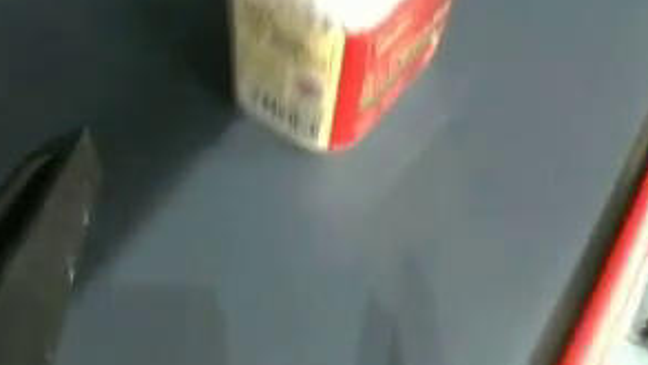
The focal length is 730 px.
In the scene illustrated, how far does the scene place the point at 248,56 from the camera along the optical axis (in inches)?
9.39

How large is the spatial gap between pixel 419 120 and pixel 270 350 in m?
0.102

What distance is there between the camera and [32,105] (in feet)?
0.903

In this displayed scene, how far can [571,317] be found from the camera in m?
0.237

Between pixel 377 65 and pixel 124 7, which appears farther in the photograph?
pixel 124 7

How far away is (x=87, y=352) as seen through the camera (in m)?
0.222

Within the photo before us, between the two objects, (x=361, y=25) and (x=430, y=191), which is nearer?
(x=361, y=25)

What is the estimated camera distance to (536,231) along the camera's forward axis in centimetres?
24.4

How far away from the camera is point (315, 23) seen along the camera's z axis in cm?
20.2

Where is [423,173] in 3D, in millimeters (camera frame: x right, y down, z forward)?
(35, -3, 256)

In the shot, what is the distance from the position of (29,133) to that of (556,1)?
215 millimetres

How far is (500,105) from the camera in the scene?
272 millimetres

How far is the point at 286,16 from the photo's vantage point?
0.207 metres

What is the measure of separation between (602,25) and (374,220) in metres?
0.133

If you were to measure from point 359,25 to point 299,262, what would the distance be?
0.081 meters

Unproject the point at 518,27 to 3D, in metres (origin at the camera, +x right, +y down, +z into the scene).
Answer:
(0.078, -0.062, 0.294)

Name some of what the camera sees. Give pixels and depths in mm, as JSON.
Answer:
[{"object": "red printed label", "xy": [394, 49], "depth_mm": 235}]
